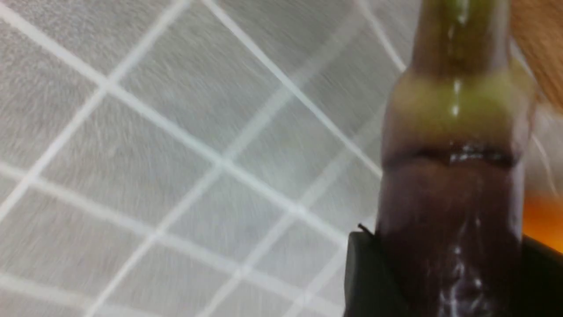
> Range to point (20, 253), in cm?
Approximately 14.3 cm
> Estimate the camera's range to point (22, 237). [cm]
Approximately 14.1 cm
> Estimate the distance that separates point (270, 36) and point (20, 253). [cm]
Approximately 11.9 cm
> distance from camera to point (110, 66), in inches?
Approximately 4.9 in
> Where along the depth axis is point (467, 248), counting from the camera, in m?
Approximately 0.083 m
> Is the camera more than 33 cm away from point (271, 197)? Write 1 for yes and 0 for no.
0
